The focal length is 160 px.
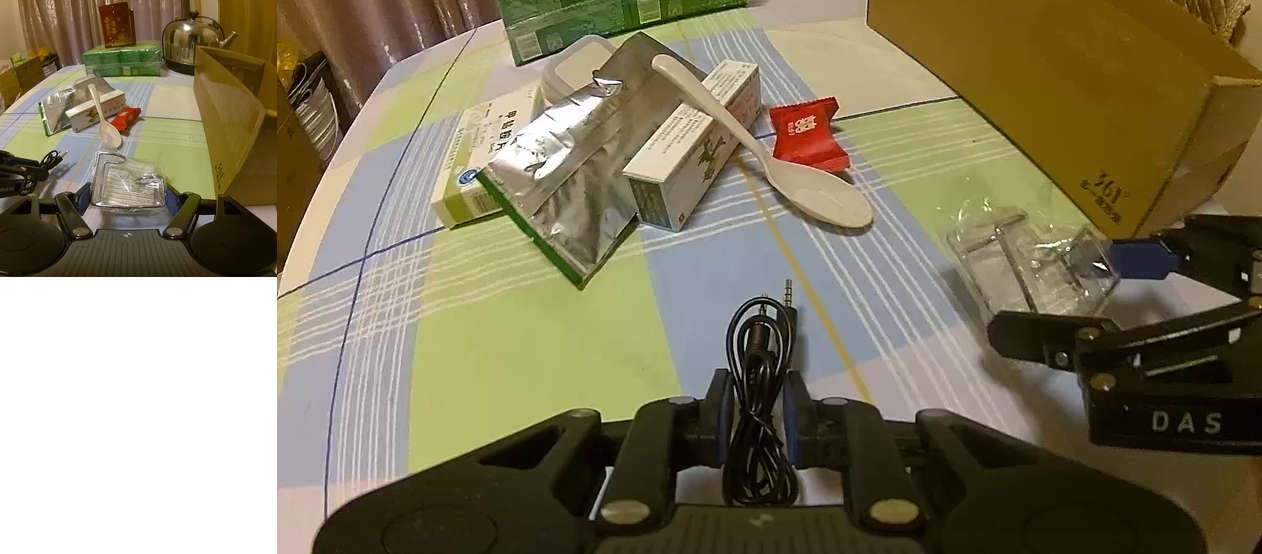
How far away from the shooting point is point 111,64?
0.467 metres

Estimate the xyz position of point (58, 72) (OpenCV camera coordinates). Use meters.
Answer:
(-0.373, -0.320, 0.640)

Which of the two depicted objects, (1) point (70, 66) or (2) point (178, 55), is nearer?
(2) point (178, 55)

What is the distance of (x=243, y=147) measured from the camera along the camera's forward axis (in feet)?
0.370

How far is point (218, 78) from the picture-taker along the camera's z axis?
0.180m

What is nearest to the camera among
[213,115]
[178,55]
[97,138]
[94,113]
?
[213,115]

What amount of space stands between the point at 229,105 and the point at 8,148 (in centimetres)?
39.2

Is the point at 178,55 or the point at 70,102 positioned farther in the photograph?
the point at 178,55

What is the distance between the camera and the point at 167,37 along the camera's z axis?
0.486 m

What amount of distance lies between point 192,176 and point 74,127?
21.7 centimetres

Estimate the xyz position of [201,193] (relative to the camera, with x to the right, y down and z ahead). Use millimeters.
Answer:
(79, 66, 177)

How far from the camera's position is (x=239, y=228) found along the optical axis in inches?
2.01

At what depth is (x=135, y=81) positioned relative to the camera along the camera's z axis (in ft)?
1.480

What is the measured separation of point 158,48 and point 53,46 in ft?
4.843

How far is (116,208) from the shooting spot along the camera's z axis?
0.359 feet

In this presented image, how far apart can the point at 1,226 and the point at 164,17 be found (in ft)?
5.053

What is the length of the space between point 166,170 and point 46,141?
222 millimetres

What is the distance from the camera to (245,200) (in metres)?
0.142

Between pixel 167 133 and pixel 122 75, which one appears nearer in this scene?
pixel 167 133

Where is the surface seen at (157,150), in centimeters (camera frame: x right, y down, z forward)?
(2.9, 1.8, 23.6)

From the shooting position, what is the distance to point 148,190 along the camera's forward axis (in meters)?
0.122

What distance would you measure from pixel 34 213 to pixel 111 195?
66 mm

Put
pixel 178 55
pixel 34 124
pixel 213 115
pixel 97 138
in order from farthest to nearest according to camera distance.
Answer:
1. pixel 178 55
2. pixel 34 124
3. pixel 97 138
4. pixel 213 115
